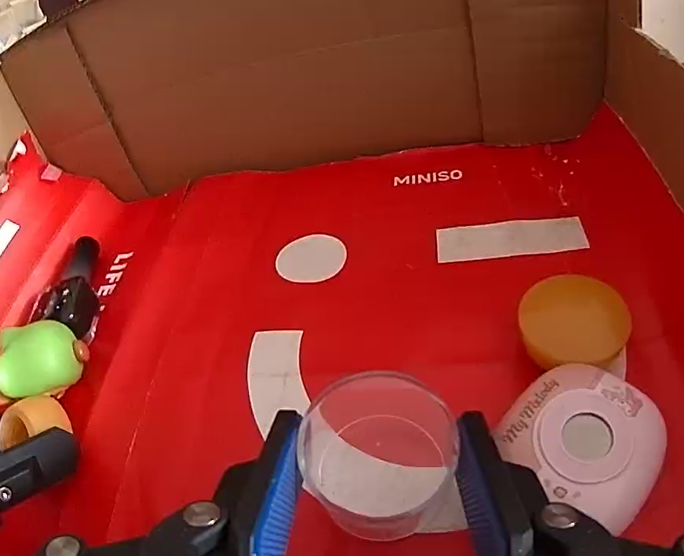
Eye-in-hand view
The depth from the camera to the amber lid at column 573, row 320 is 0.14 metres.
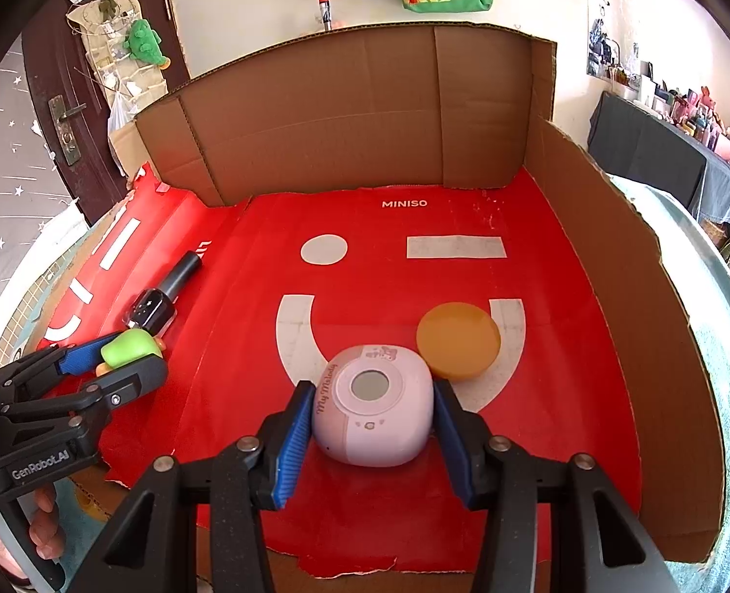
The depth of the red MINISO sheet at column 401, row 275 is 0.18 metres.
